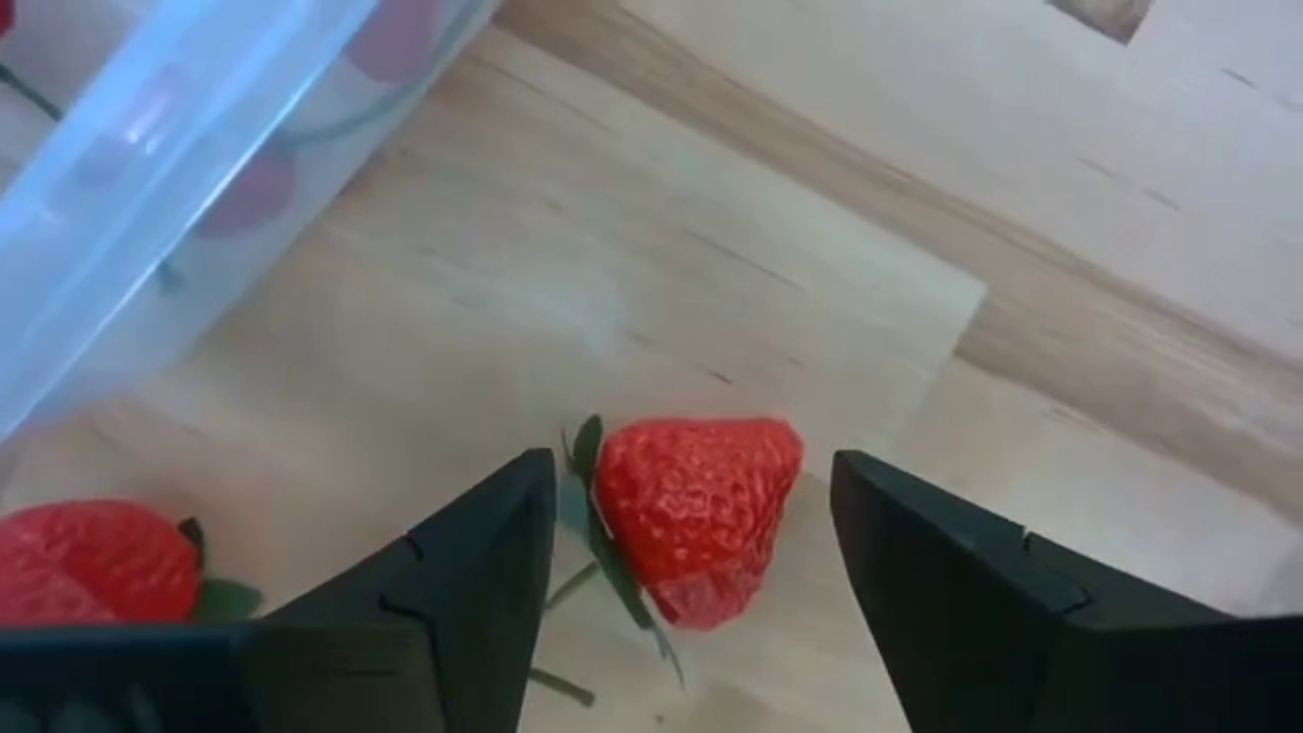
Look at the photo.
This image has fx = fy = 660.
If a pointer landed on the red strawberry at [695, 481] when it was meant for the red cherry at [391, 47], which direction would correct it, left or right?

left

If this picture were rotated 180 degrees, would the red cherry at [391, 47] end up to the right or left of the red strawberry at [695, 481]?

right

